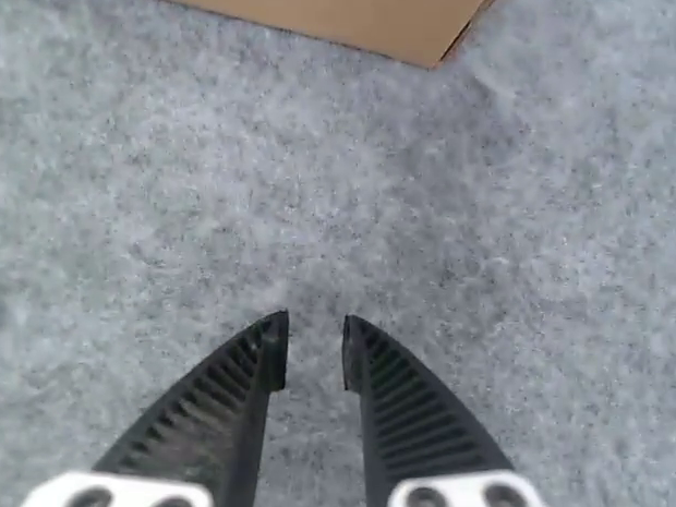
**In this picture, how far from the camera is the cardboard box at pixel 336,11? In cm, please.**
14.7 cm

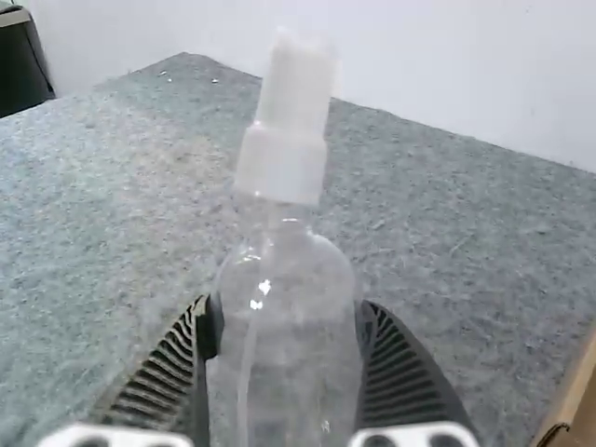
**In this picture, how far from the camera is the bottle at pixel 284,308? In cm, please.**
12.2 cm

